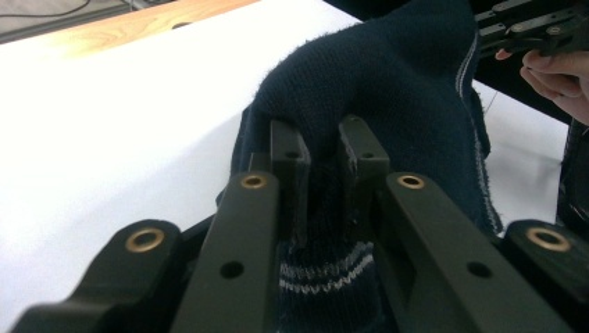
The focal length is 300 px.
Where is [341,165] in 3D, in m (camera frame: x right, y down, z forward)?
(0.016, 0.000, 0.101)

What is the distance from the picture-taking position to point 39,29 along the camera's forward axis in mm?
1346

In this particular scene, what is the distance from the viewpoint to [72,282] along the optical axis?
191 mm

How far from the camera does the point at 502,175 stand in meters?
0.34

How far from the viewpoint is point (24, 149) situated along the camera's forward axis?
0.24 metres

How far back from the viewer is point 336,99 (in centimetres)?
11.0

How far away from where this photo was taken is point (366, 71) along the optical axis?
0.392 ft

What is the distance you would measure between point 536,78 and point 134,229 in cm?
34.2

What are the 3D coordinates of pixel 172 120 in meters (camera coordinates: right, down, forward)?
(-0.119, -0.046, 0.299)

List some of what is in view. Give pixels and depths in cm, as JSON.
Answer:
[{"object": "knit", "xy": [388, 89], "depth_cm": 12.4}]

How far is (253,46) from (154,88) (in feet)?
0.51

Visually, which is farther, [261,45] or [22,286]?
[261,45]

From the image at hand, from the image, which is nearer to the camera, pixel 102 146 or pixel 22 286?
pixel 22 286

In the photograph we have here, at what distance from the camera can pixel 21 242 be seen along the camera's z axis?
0.657 ft

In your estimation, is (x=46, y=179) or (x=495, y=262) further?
(x=46, y=179)

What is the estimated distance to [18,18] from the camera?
53.87 inches

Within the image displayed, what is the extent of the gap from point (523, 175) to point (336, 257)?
0.35 meters

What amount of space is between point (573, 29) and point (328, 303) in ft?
0.83
